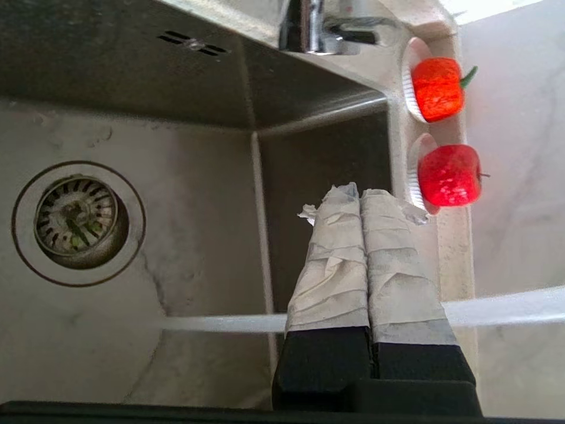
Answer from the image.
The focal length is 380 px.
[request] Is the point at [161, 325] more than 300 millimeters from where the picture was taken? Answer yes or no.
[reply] Yes
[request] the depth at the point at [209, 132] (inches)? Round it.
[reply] 20 inches
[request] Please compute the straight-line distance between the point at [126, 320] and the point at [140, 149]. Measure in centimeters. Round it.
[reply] 18 centimeters
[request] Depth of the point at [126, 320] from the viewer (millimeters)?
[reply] 401 millimeters
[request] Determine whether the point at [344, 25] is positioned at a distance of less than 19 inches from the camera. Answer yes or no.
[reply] Yes
